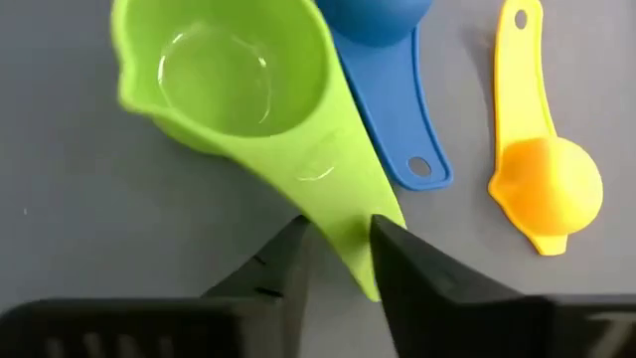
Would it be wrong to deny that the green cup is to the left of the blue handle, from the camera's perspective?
Yes.
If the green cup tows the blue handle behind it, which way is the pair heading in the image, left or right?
Left.
